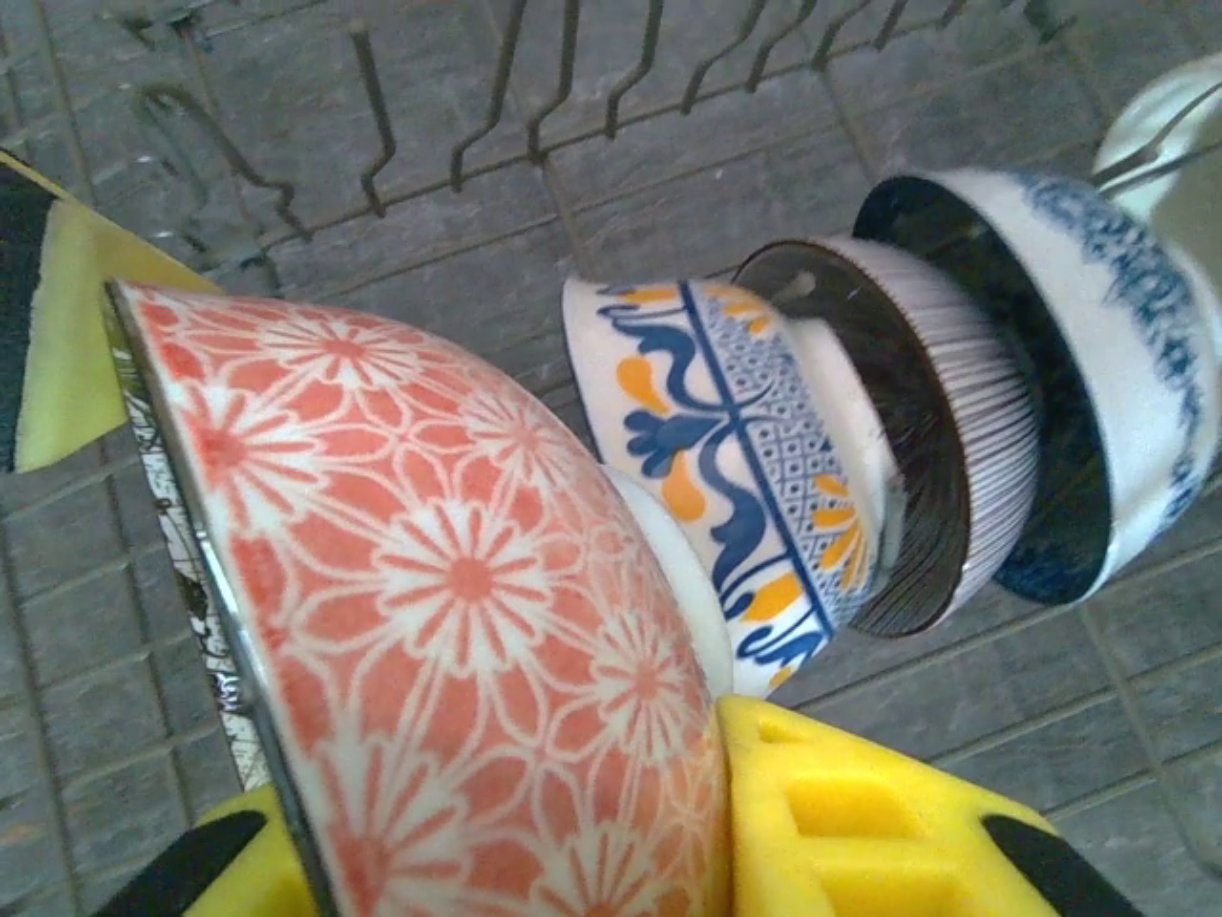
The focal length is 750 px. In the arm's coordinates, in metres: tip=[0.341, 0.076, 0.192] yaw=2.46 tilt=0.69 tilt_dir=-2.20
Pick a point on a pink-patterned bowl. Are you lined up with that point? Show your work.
Pink-patterned bowl: at (461, 635)
Going straight down, the gripper lands at: (621, 733)
Gap right in the image ≈ -0.010 m
Gap up in the image ≈ 0.011 m
Image right, in the arm's axes = (cos(yaw), sin(yaw)) = (cos(2.46), sin(2.46)) = (-0.777, 0.630)
Image up, in the arm's axes = (-sin(yaw), cos(yaw)) = (-0.630, -0.777)
Move = gap right × image right + gap up × image up = -0.010 × (-0.777, 0.630) + 0.011 × (-0.630, -0.777) = (0.001, -0.015) m
Target = tip + move = (0.341, 0.076) + (0.001, -0.015) = (0.342, 0.061) m
Length of the move = √(0.001² + (-0.015)²) = 0.015 m
Lined up (within 0.02 m)? 0.015 < 0.02, so yes
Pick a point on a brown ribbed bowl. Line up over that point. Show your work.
Brown ribbed bowl: at (944, 377)
Going straight down, the gripper lands at: (621, 733)
Gap right in the image ≈ 0.066 m
Gap up in the image ≈ 0.064 m
Image right, in the arm's axes = (cos(yaw), sin(yaw)) = (cos(2.46), sin(2.46)) = (-0.777, 0.630)
Image up, in the arm's axes = (-sin(yaw), cos(yaw)) = (-0.630, -0.777)
Move = gap right × image right + gap up × image up = 0.066 × (-0.777, 0.630) + 0.064 × (-0.630, -0.777) = (-0.092, -0.008) m
Target = tip + move = (0.341, 0.076) + (-0.092, -0.008) = (0.249, 0.068) m
Length of the move = √((-0.092)² + (-0.008)²) = 0.092 m
Already lined up (within 0.02 m)? 0.092 ≥ 0.02, so no
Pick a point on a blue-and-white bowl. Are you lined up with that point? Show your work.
Blue-and-white bowl: at (1110, 323)
Going straight down, the gripper lands at: (621, 733)
Gap right in the image ≈ 0.094 m
Gap up in the image ≈ 0.070 m
Image right, in the arm's axes = (cos(yaw), sin(yaw)) = (cos(2.46), sin(2.46)) = (-0.777, 0.630)
Image up, in the arm's axes = (-sin(yaw), cos(yaw)) = (-0.630, -0.777)
Move = gap right × image right + gap up × image up = 0.094 × (-0.777, 0.630) + 0.070 × (-0.630, -0.777) = (-0.117, 0.005) m
Target = tip + move = (0.341, 0.076) + (-0.117, 0.005) = (0.224, 0.081) m
Length of the move = √((-0.117)² + 0.005²) = 0.117 m
Lined up (within 0.02 m)? 0.117 ≥ 0.02, so no
